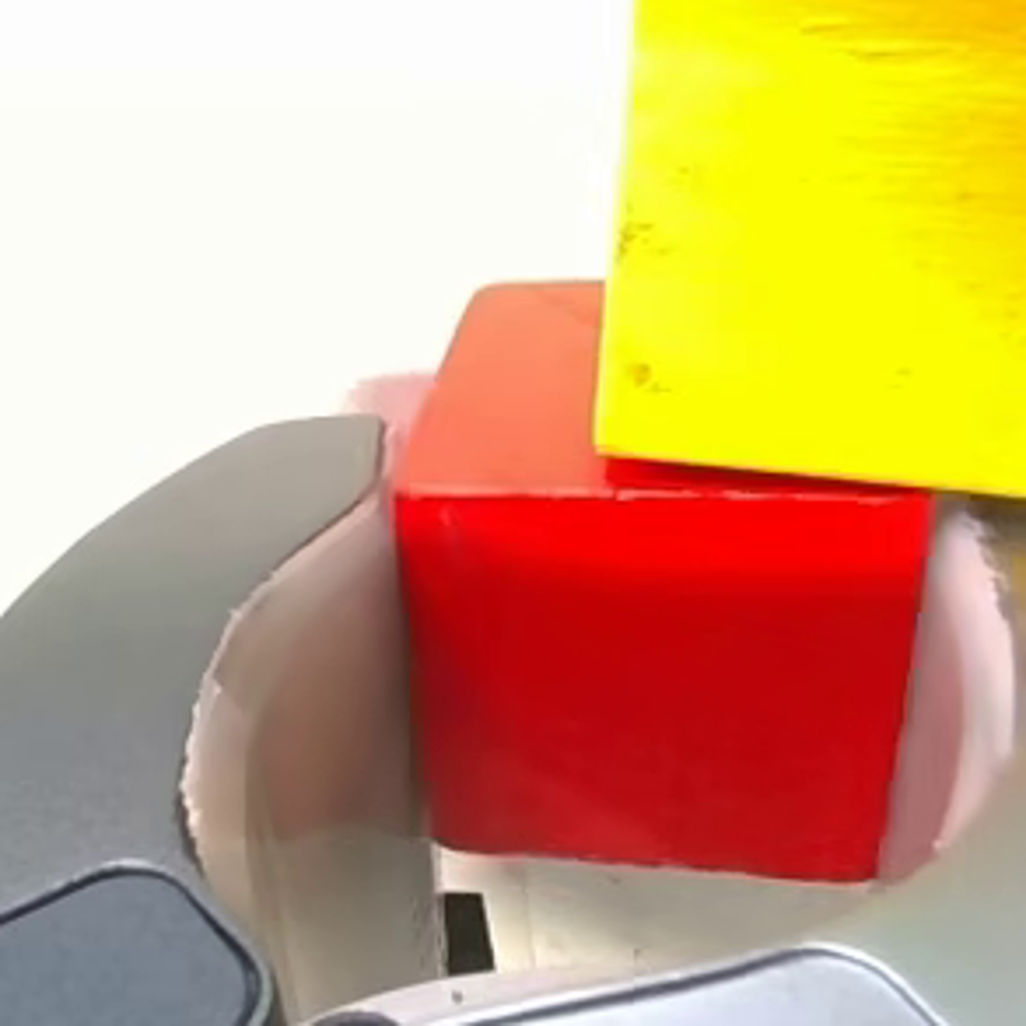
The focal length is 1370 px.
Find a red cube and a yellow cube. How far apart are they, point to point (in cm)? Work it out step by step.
Red cube: at (663, 653), depth: about 10.2 cm
Yellow cube: at (964, 120), depth: about 8.2 cm
Gap in the image plane: about 3.7 cm
Depth gap = 10.2 - 8.2 = 2.0 cm
Distance = sqrt(gap in the image plane^2 + depth gap^2) = sqrt(3.7^2 + 2.0^2) = 4.2 cm
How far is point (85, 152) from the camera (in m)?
0.14
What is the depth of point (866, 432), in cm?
9.4
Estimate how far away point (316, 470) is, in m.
0.10
